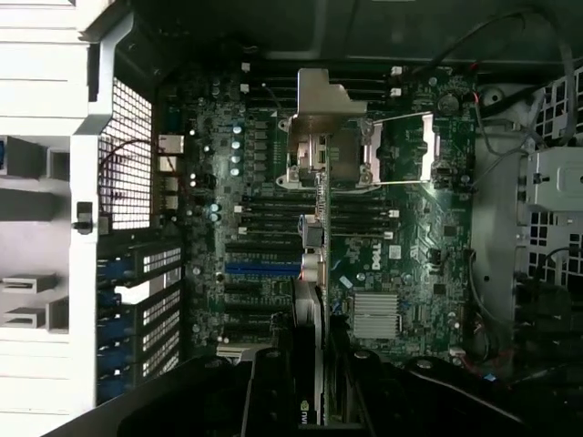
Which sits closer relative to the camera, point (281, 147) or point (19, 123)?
point (281, 147)

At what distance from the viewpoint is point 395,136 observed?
352mm

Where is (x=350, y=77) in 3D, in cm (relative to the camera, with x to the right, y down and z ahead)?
(5.9, -14.2, 35.1)

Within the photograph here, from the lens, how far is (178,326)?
0.350 metres

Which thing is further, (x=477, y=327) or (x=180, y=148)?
(x=477, y=327)

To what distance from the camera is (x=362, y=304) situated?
1.157 ft

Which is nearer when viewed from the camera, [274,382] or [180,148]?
[274,382]

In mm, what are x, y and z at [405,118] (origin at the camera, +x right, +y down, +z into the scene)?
(113, -102, 351)

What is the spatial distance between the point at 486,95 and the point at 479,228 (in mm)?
135

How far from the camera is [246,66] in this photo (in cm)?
33.6

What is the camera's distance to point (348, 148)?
1.154 ft

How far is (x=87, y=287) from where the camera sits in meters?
0.213

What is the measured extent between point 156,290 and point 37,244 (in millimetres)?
187

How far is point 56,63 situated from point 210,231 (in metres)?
0.251

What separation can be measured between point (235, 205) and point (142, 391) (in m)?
0.279

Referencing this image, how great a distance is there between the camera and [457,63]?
34.4cm

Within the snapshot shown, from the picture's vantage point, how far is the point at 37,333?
388 mm

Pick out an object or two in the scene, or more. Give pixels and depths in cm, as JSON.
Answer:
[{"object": "gpu", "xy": [314, 300], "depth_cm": 14.5}]
